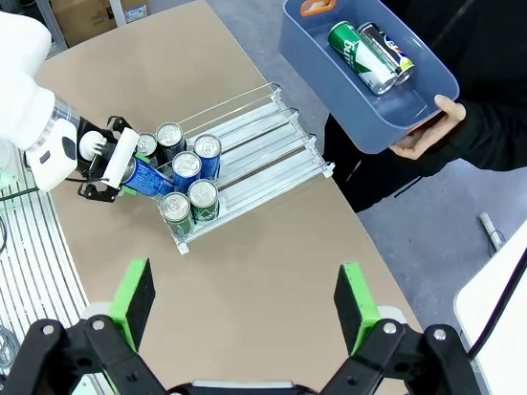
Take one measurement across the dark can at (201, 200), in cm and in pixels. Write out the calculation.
Physical size ≈ 4.9 cm
Opposite edges: (189, 200), (218, 200)
Size in the image = 218 - 189 = 29 px
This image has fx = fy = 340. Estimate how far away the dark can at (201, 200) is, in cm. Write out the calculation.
Depth = focal length · physical size / size in the image = 340 · 4.9 / 29 = 57.4 cm
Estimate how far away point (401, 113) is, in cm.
51.9
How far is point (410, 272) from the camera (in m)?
1.60
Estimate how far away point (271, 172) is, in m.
0.76
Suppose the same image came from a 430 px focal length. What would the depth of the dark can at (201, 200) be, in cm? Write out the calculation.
Depth = focal length · physical size / size in the image = 430 · 4.9 / 29 = 72.7 cm
